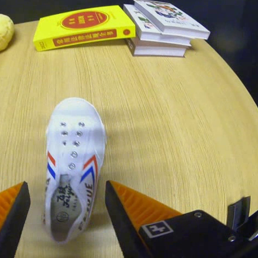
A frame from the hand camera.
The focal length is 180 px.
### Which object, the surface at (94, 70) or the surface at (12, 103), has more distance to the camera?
The surface at (94, 70)

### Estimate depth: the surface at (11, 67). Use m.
0.334m

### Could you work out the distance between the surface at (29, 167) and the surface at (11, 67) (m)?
0.286m

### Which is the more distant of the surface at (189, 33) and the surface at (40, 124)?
The surface at (189, 33)

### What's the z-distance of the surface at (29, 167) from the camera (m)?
0.243m

